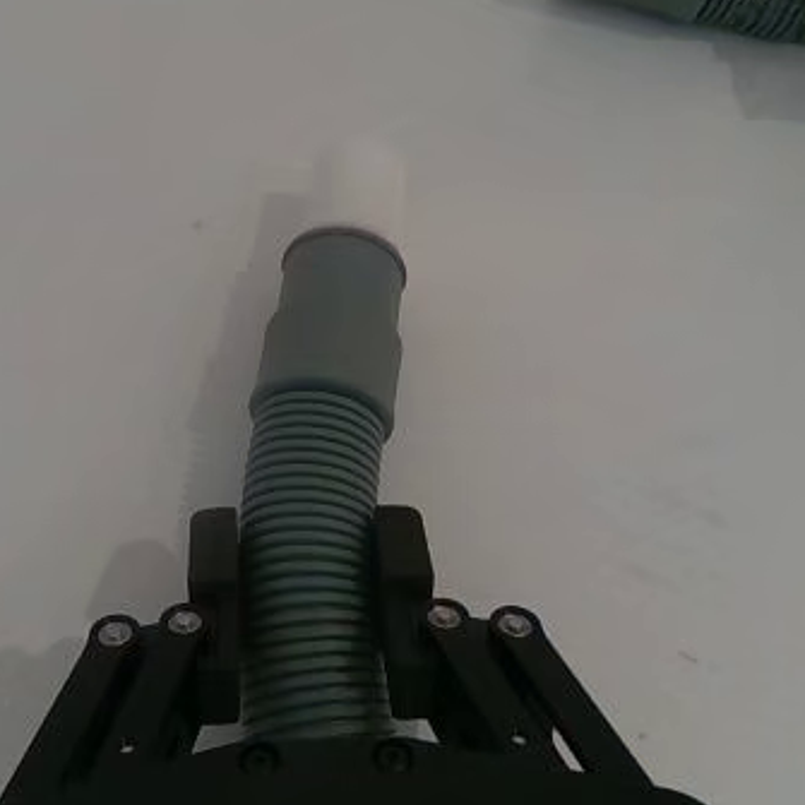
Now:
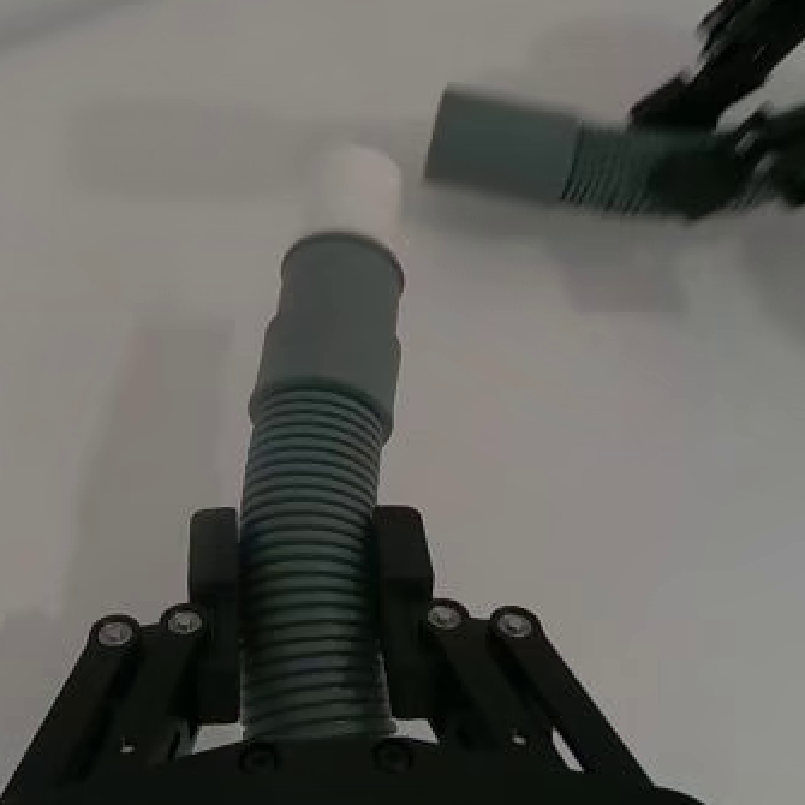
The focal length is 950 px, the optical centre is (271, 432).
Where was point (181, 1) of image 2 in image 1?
out of view
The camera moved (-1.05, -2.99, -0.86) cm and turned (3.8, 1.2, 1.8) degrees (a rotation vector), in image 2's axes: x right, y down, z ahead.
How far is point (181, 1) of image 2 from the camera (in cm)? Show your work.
Same point in image 1: out of view, so can't triangulate
Depth by eye: about 32.9 cm
